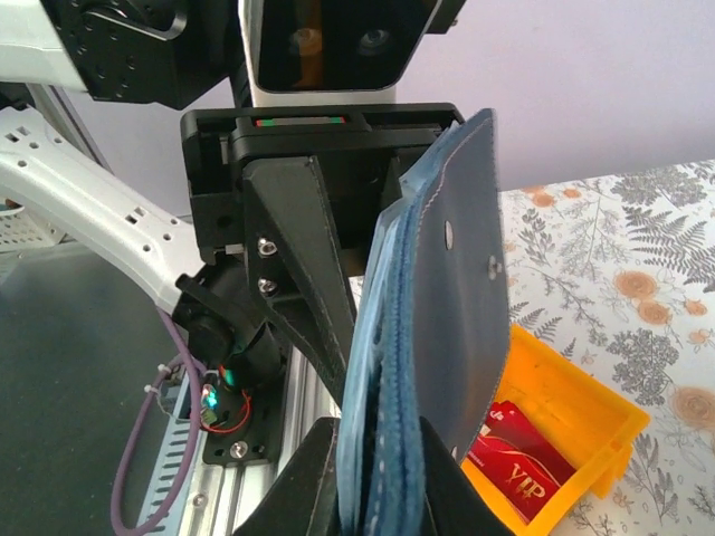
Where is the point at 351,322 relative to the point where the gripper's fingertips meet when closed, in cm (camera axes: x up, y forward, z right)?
(2.0, 3.8, -0.6)

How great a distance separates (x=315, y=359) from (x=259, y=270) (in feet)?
0.130

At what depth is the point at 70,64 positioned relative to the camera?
0.836ft

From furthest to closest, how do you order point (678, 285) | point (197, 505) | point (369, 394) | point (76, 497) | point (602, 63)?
point (602, 63), point (678, 285), point (76, 497), point (197, 505), point (369, 394)

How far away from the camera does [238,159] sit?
0.144 metres

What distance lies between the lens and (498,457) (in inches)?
14.59

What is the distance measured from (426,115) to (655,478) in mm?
347

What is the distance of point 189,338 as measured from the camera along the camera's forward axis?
0.405m

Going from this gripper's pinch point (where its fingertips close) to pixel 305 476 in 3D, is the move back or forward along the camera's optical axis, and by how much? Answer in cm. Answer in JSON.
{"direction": "back", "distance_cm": 2.6}

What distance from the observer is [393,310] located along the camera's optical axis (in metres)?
0.082

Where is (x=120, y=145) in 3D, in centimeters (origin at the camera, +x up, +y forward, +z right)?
(16.8, 66.6, -32.6)

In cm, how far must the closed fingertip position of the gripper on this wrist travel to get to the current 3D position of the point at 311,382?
39.6

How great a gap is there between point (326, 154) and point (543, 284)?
0.431 m

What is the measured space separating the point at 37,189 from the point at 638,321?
1.772ft

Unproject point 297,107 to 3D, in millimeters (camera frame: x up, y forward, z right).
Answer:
(53, 160, -20)

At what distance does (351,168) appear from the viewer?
0.157 meters

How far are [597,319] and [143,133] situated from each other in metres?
0.606

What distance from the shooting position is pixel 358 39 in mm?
129

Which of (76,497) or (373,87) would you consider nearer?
(373,87)

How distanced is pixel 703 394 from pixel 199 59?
0.454 m

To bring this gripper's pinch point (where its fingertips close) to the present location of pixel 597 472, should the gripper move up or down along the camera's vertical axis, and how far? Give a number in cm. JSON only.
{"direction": "down", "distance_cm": 9.4}

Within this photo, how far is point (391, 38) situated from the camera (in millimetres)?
130

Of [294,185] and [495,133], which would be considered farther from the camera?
[495,133]

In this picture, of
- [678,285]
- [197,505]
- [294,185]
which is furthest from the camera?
[678,285]

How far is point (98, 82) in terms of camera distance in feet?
0.817

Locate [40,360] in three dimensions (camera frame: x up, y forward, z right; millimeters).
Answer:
(-110, 573, -376)

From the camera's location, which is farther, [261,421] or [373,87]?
[261,421]
